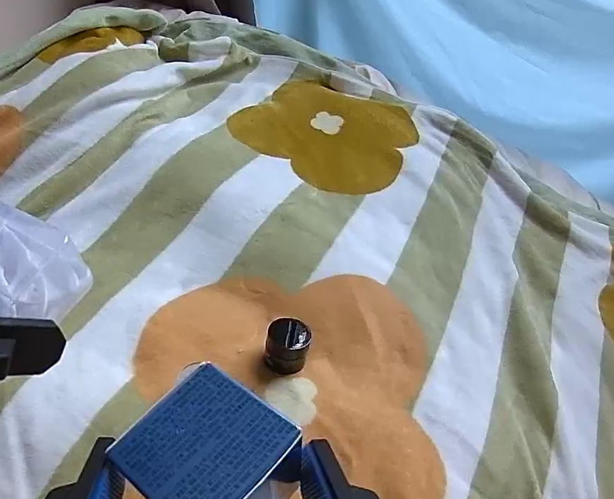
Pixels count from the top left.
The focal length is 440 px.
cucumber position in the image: cucumber not found
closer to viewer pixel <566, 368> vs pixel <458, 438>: pixel <458, 438>
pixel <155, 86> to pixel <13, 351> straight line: 56 centimetres
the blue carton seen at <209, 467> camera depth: 9 centimetres
